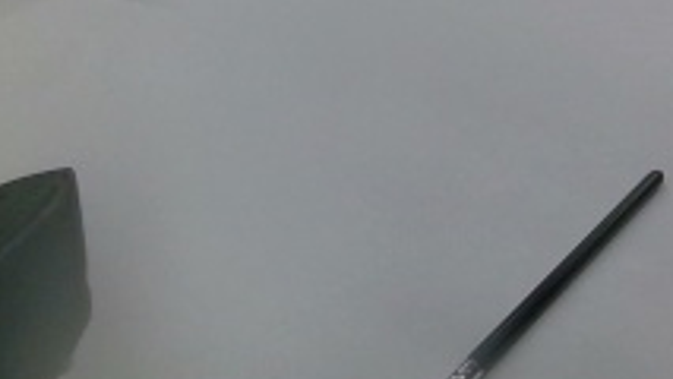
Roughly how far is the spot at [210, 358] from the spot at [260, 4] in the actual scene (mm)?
approx. 230 millimeters

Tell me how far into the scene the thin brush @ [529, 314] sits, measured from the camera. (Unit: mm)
approx. 201 millimeters

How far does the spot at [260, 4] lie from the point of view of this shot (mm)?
approx. 371 millimeters

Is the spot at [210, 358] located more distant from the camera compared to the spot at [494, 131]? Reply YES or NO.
NO

